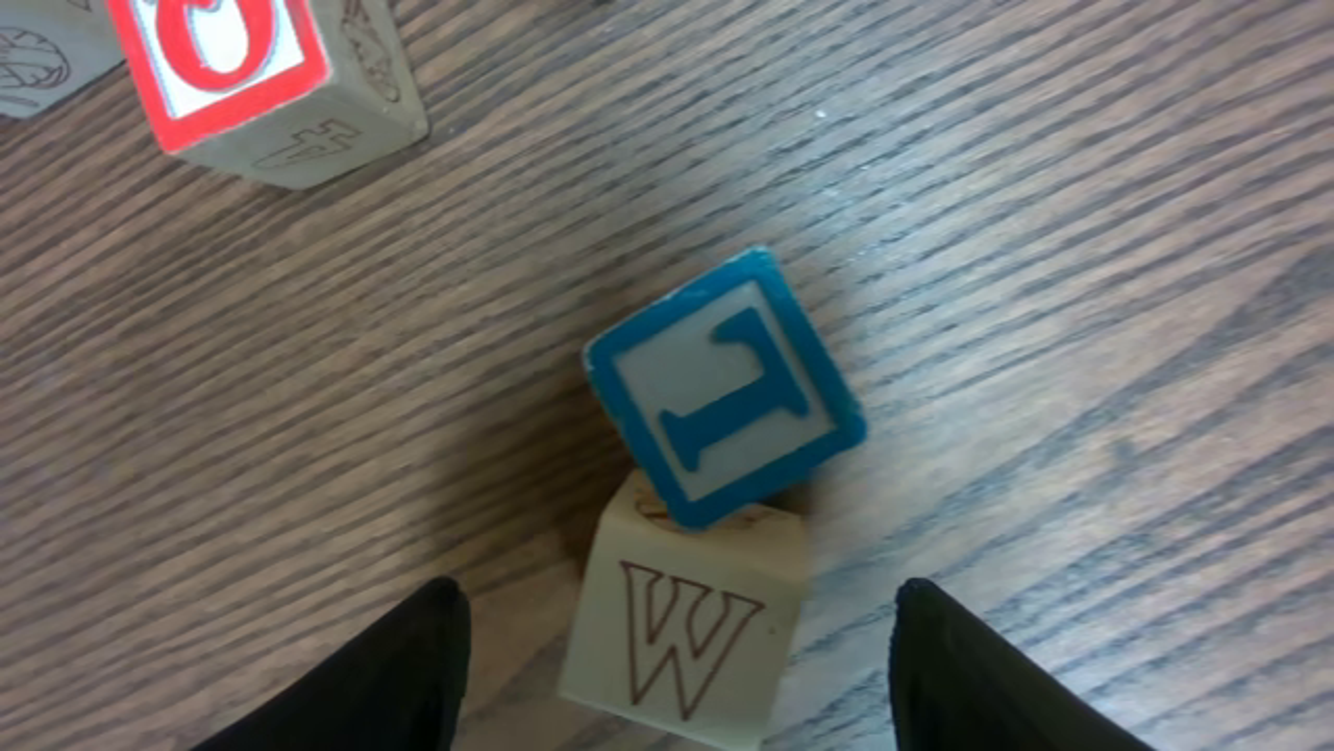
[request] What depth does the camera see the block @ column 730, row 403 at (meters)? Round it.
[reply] 0.09 m
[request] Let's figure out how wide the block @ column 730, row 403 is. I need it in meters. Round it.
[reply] 0.03 m
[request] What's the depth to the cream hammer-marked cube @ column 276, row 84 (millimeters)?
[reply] 95 mm
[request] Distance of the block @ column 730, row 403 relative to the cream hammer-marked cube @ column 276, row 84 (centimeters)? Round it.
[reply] 8 cm
